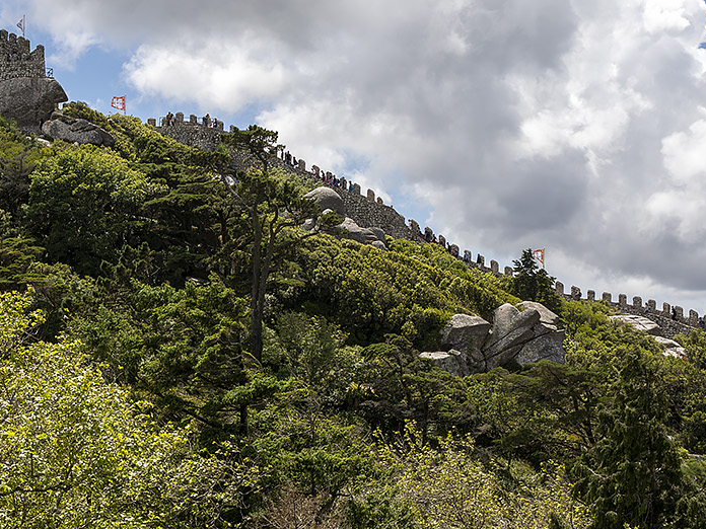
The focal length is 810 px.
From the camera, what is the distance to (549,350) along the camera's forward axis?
4392 centimetres

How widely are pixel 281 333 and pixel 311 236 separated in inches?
429

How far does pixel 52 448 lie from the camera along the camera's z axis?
12.7 meters

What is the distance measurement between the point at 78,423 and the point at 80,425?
148 mm

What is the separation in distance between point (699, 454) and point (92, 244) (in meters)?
29.4

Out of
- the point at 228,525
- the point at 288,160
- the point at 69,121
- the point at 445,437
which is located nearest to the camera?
the point at 228,525

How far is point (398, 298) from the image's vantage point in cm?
4315

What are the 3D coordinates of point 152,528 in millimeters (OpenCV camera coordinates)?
(-3986, 5266, 15679)

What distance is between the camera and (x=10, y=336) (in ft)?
58.7

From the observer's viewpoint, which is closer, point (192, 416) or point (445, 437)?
point (192, 416)

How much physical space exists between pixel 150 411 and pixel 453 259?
41411mm

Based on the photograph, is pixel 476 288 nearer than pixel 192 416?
No

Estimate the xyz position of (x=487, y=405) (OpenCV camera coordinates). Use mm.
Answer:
(5041, 5422, 31743)

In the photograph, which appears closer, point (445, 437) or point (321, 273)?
point (445, 437)

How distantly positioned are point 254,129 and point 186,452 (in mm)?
15570

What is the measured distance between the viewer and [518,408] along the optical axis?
105 feet

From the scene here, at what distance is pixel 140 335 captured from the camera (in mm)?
21562

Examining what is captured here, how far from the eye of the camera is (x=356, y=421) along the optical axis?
2701 cm

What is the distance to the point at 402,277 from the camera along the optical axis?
46.1 meters

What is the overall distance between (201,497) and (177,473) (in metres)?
1.30

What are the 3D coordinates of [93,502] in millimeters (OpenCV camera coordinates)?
(-4289, 3947, 12946)

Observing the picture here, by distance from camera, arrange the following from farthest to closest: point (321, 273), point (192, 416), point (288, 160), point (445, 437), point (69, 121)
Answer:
point (288, 160) > point (69, 121) > point (321, 273) > point (445, 437) > point (192, 416)

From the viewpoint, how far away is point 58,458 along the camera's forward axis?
1286 cm
